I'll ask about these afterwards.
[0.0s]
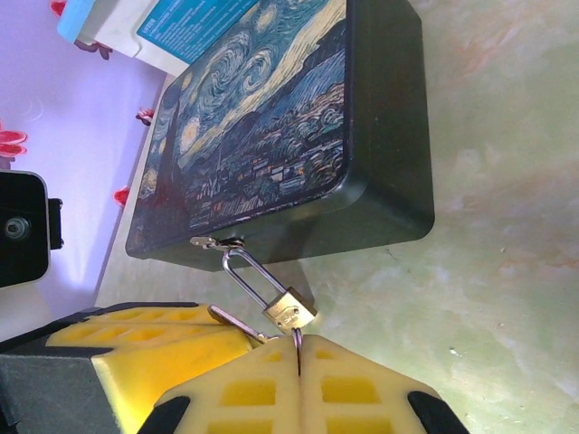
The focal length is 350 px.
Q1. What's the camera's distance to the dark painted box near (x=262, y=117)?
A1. around 20.4 cm

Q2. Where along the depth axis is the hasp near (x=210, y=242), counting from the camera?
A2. around 22.9 cm

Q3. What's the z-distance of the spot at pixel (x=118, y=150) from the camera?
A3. around 69.6 cm

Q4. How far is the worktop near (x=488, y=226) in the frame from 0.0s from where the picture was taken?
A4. around 18.0 cm

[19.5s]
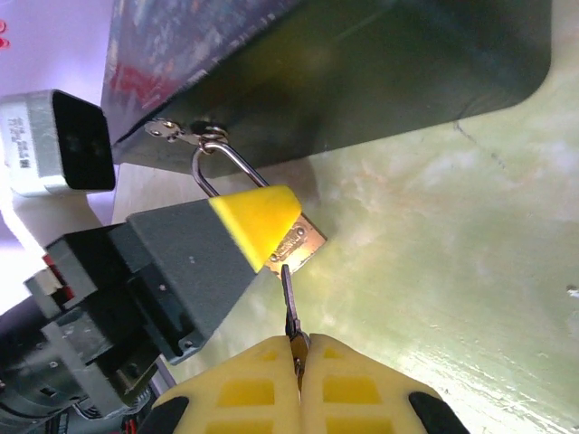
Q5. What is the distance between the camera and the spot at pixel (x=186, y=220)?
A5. around 13.8 cm

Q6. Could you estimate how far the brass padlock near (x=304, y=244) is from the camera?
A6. around 16.4 cm

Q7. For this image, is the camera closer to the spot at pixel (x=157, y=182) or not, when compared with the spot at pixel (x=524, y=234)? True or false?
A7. false

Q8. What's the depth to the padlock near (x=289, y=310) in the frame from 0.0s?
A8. around 23.8 cm

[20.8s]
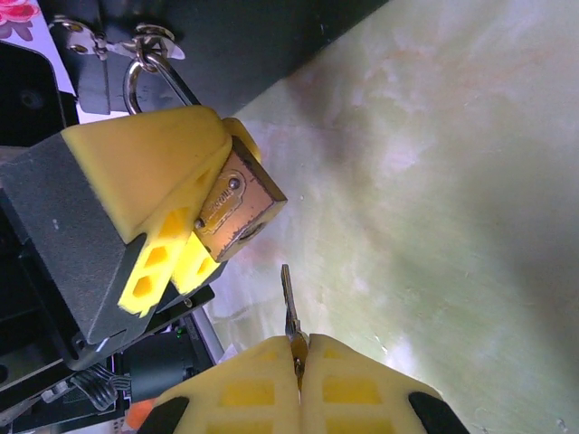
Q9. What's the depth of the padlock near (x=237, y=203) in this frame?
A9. around 10.0 cm

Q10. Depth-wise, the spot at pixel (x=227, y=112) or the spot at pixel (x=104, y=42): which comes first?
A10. the spot at pixel (x=104, y=42)

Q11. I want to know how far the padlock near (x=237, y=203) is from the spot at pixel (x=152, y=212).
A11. around 2.4 cm

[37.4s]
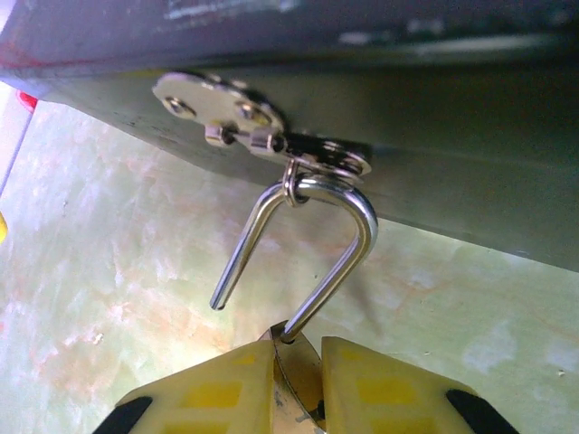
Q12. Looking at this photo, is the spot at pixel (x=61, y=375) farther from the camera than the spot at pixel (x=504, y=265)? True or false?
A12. true

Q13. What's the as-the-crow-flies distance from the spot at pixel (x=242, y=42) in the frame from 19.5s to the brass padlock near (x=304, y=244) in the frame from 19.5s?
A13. around 9.5 cm

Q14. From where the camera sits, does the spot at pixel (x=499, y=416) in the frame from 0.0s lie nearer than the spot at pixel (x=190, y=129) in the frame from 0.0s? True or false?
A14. true

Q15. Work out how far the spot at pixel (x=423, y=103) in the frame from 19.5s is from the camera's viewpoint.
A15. around 11.9 cm

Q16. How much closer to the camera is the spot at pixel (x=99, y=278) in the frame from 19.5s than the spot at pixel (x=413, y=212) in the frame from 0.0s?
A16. 5.5 cm

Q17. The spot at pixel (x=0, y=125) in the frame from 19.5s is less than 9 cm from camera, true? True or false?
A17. false

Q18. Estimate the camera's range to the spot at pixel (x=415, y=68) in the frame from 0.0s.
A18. around 22.4 cm

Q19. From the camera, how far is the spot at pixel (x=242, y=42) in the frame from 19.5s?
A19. around 9.1 cm

